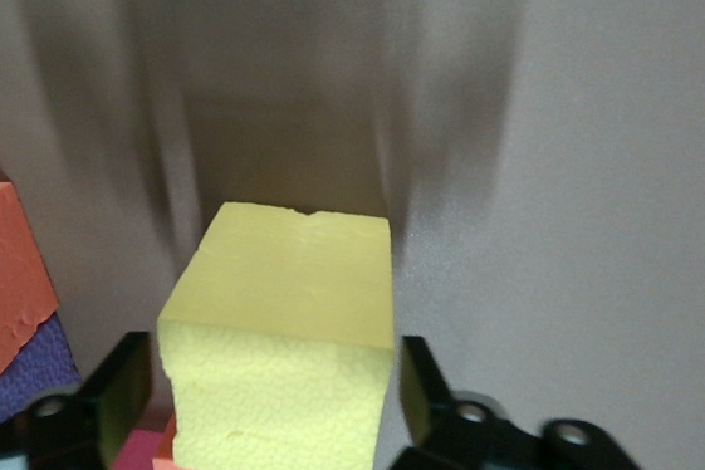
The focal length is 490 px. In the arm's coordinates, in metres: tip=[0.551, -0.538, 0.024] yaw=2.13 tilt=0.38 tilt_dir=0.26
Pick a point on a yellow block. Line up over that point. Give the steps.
Yellow block: pixel (279, 339)
Going straight down, the gripper lands at: (276, 366)
Error right in the image ≈ 0.009 m
Error up in the image ≈ 0.044 m
Image right, in the arm's axes = (cos(yaw), sin(yaw)) = (cos(2.13), sin(2.13)) = (-0.531, 0.848)
Image up, in the arm's axes = (-sin(yaw), cos(yaw)) = (-0.848, -0.531)
Move = error right × image right + error up × image up = 0.009 × (-0.531, 0.848) + 0.044 × (-0.848, -0.531) = (-0.042, -0.016) m
Target = tip + move = (0.551, -0.538) + (-0.042, -0.016) = (0.509, -0.554) m
Distance to move = √((-0.042)² + (-0.016)²) = 0.045 m
Already lined up (within 0.02 m)? 0.045 ≥ 0.02, so no
